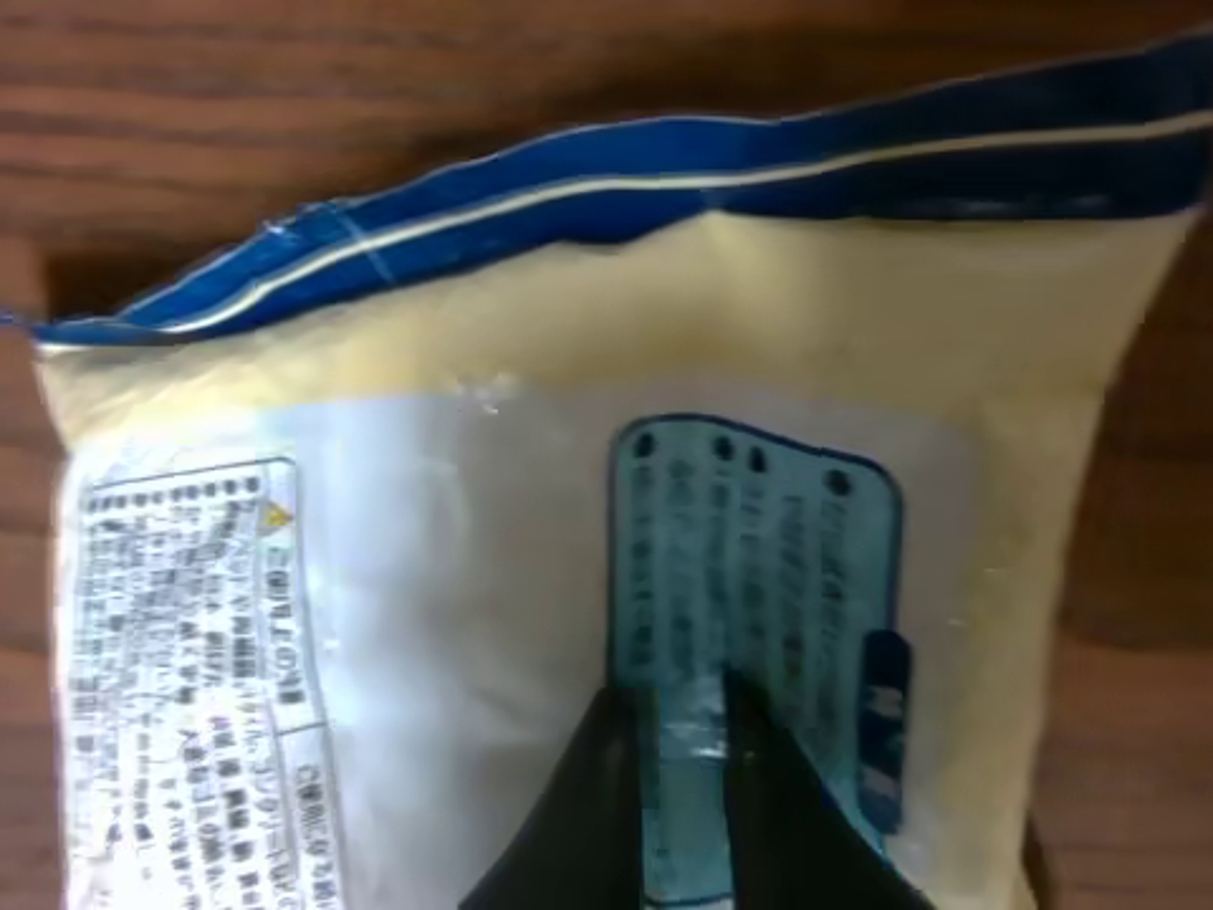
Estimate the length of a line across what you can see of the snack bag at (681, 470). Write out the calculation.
Real span: about 13.3 cm
Edge pixels: (64, 470), (1085, 470)
Apparent span = 1085 - 64 = 1021 px
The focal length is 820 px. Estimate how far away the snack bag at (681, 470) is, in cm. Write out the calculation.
Distance = focal length * real span / apparent span = 820 * 13.3 / 1021 = 10.7 cm
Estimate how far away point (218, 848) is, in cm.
10.6
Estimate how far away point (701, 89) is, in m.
0.105
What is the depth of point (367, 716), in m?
0.105
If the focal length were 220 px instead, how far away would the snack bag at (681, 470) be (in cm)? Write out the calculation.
Distance = focal length * real span / apparent span = 220 * 13.3 / 1021 = 2.9 cm
